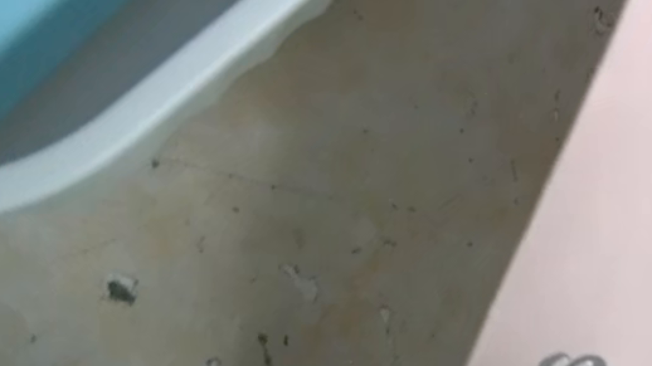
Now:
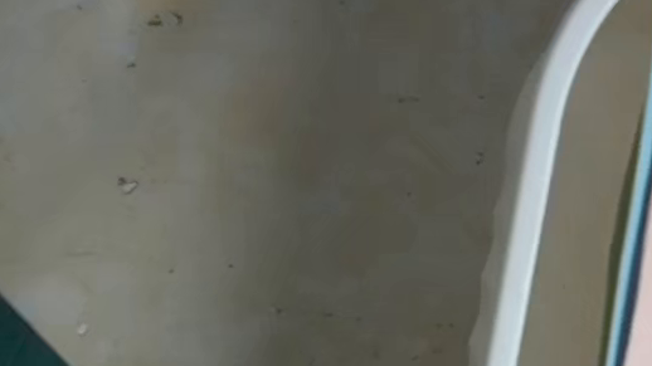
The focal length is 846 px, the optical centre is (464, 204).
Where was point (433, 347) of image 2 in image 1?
[385, 237]
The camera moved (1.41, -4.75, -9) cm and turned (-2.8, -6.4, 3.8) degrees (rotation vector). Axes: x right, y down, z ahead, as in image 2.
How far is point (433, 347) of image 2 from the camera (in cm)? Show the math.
Match in image 1: (385, 237)
Lens distortion: small, but non-square pixels can throw off triangulation
Depth ≈ 28.7 cm
